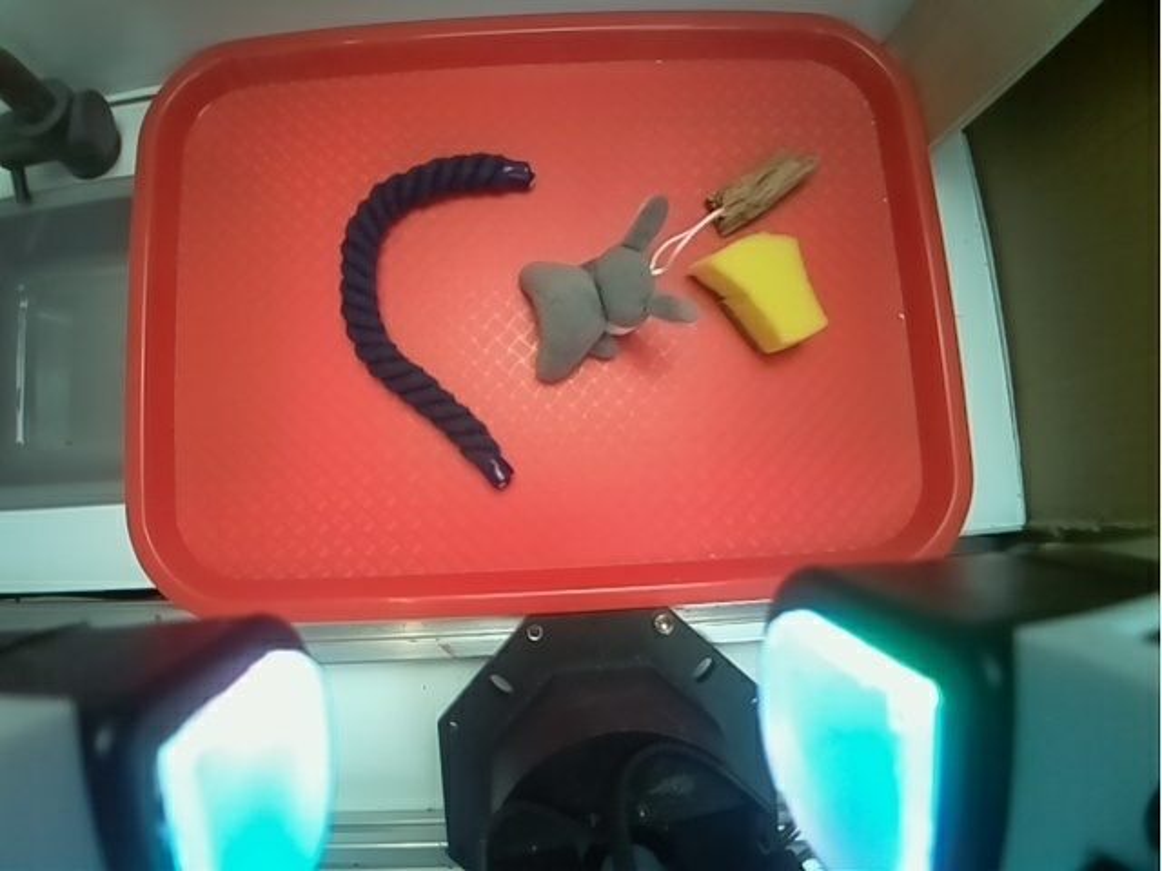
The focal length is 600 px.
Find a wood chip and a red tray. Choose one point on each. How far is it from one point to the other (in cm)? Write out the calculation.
Wood chip: pixel (761, 184), depth ~ 29.8 cm
Red tray: pixel (545, 545), depth ~ 29.2 cm
Offset across the image ~ 21.1 cm
Depth offset = 29.8 - 29.2 = 0.6 cm
Distance = sqrt(offset across the image**2 + depth offset**2) = sqrt(21.1**2 + 0.6**2) = 21.1 cm
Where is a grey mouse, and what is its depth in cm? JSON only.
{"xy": [601, 311], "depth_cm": 28.3}
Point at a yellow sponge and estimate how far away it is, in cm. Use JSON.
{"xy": [765, 296], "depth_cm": 28.1}
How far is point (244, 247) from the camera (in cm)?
30.6
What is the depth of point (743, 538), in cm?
29.3
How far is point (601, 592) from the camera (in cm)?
27.6
